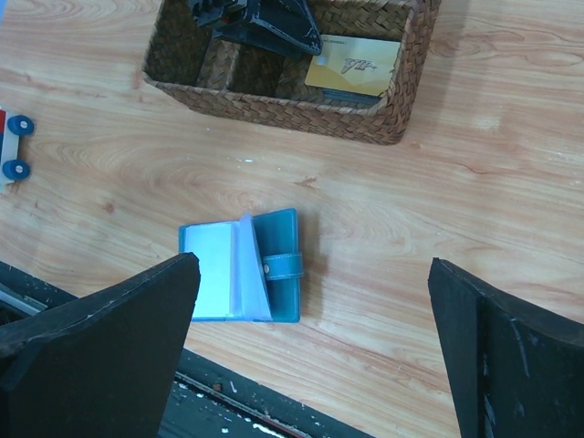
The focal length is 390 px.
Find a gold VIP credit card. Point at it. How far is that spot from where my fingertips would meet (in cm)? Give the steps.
Where the fingertips would meet: pixel (311, 264), depth ≈ 14.9 cm
Gold VIP credit card: pixel (351, 67), depth ≈ 36.9 cm
Ahead = object depth - fingertip depth = 36.9 - 14.9 = 22.0 cm
Right of the fingertips ≈ 2.9 cm
Down from the fingertips ≈ -15.8 cm
Total distance = sqrt(ahead^2 + right^2 + down^2) = sqrt(22.0^2 + 2.9^2 + (-15.8)^2) = 27.2 cm
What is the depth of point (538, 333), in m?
0.07
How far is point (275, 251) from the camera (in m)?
0.37
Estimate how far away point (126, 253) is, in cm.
46.0
